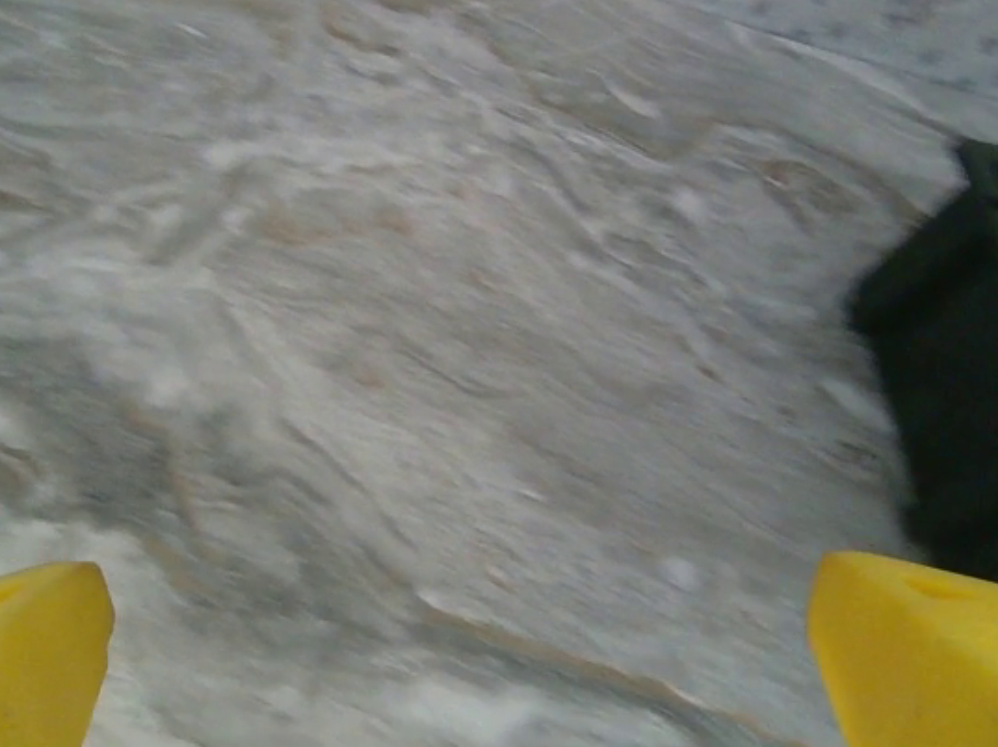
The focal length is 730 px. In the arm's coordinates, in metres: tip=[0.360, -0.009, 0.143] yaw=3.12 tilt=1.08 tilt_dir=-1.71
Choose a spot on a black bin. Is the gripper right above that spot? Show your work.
Black bin: at (941, 313)
Spot straight below the gripper: (350, 727)
Error right in the image ≈ 0.205 m
Error up in the image ≈ 0.136 m
Image right, in the arm's axes = (cos(yaw), sin(yaw)) = (cos(3.12), sin(3.12)) = (-1.000, 0.022)
Image up, in the arm's axes = (-sin(yaw), cos(yaw)) = (-0.022, -1.000)
Move = error right · image right + error up · image up = 0.205 · (-1.000, 0.022) + 0.136 · (-0.022, -1.000) = (-0.208, -0.131) m
Target = tip + move = (0.360, -0.009) + (-0.208, -0.131) = (0.152, -0.140) m
Distance to move = √((-0.208)² + (-0.131)²) = 0.246 m
Lined up (within 0.02 m)? 0.246 ≥ 0.02, so no
